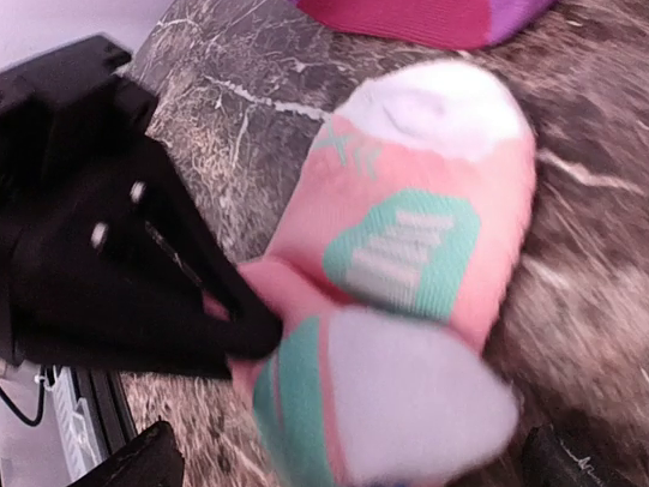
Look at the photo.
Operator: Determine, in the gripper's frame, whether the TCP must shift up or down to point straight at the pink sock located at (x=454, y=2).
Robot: up
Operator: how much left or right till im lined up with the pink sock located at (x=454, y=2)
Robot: right: 4.1 cm
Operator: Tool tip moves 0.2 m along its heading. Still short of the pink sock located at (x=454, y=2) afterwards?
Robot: no
